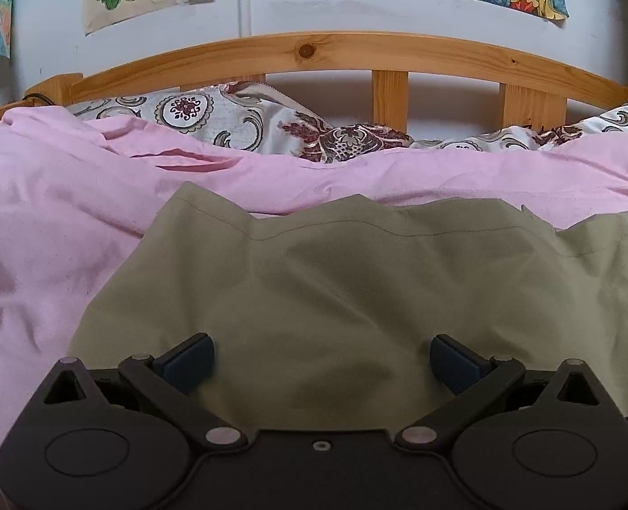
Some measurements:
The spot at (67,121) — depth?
0.230 m.

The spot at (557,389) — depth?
0.066 m.

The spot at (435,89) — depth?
0.406 m.

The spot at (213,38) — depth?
0.422 m.

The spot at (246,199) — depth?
0.277 m.

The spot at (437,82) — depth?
0.398 m.

